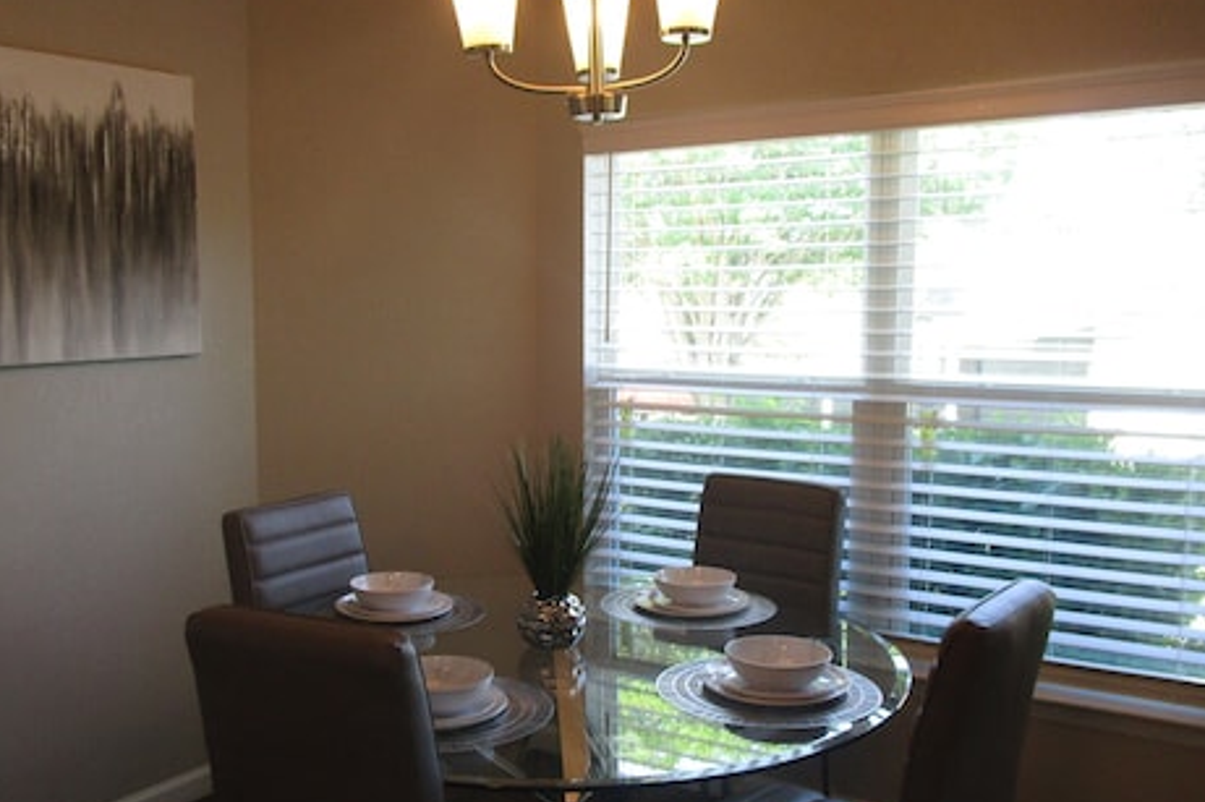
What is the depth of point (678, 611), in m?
2.54
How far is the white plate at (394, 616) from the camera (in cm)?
249.8
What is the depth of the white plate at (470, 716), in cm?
195.2
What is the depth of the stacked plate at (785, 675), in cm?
203.7
